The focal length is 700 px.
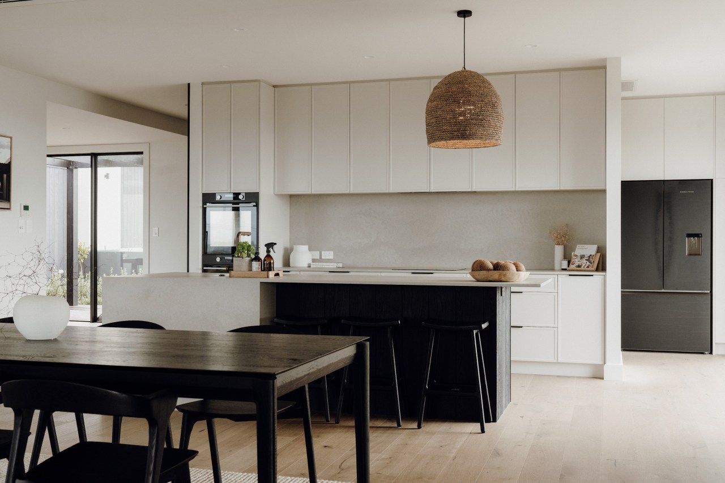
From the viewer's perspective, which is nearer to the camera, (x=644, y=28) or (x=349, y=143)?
(x=644, y=28)

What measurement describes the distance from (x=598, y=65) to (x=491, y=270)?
2.69 meters

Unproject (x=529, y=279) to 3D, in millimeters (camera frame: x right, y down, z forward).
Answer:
(1264, 287, 5340)

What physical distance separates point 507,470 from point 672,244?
14.6 feet

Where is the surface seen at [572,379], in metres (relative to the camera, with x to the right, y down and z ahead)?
(1.73, 1.13, 5.79)

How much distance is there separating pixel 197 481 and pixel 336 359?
1232 millimetres

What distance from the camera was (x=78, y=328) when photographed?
311 centimetres

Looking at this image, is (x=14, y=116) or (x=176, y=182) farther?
(x=176, y=182)

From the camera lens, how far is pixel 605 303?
583cm

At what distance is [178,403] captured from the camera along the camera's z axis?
4.66 m

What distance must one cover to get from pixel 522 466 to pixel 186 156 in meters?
6.58

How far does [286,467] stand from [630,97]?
559 centimetres

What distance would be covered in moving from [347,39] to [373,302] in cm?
208

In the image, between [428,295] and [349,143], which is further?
[349,143]

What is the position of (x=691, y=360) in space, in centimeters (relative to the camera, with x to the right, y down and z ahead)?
(309, 112, 662)

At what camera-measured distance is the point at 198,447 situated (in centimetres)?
371

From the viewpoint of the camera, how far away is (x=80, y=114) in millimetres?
7125

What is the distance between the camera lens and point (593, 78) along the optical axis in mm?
6051

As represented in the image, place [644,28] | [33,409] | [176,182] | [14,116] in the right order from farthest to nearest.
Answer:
[176,182] → [14,116] → [644,28] → [33,409]

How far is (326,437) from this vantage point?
12.9ft

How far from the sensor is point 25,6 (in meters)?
4.34

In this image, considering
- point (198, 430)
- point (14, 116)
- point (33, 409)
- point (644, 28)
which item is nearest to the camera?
point (33, 409)

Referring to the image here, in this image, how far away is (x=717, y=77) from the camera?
6.42 metres
